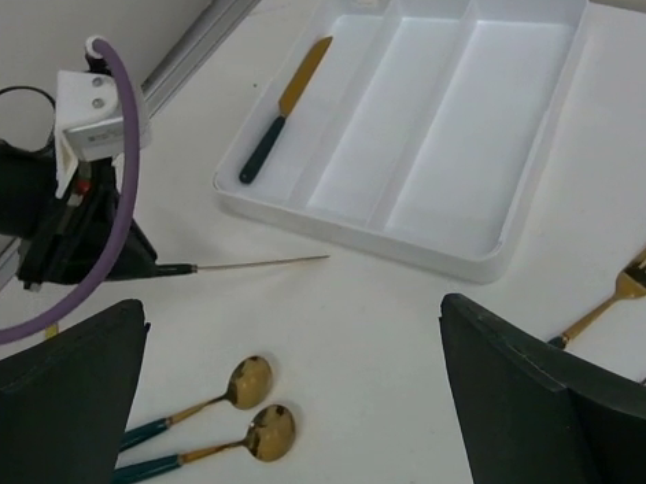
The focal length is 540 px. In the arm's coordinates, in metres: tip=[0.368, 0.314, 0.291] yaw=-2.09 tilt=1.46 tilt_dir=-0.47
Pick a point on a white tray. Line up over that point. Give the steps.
White tray: pixel (408, 158)
Where the gripper would land: (442, 469)
Error right in the image ≈ 0.007 m (measured in the arm's xy plane; from this camera angle, the point appears left of the landing spot)
Error up in the image ≈ 0.248 m
Image right, in the arm's axes = (cos(yaw), sin(yaw)) = (cos(-2.09), sin(-2.09)) = (-0.496, -0.868)
Image up, in the arm's axes = (-sin(yaw), cos(yaw)) = (0.868, -0.496)
Move = error right × image right + error up × image up = 0.007 × (-0.496, -0.868) + 0.248 × (0.868, -0.496) = (0.212, -0.129) m
New position = tip + move = (0.368, 0.314) + (0.212, -0.129) = (0.580, 0.185) m
Distance to move = √(0.212² + (-0.129)²) = 0.248 m
Lined up before moving (within 0.02 m)? 0.248 ≥ 0.02, so no
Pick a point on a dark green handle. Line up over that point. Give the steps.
Dark green handle: pixel (248, 173)
Where the gripper would land: (442, 469)
Error right in the image ≈ -0.147 m
Error up in the image ≈ 0.275 m
Image right, in the arm's axes = (cos(yaw), sin(yaw)) = (cos(-2.09), sin(-2.09)) = (-0.496, -0.868)
Image up, in the arm's axes = (-sin(yaw), cos(yaw)) = (0.868, -0.496)
Move = error right × image right + error up × image up = -0.147 × (-0.496, -0.868) + 0.275 × (0.868, -0.496) = (0.312, -0.009) m
New position = tip + move = (0.368, 0.314) + (0.312, -0.009) = (0.680, 0.305) m
Distance to move = √(0.312² + (-0.009)²) = 0.312 m
Lined up before moving (within 0.02 m)? 0.312 ≥ 0.02, so no
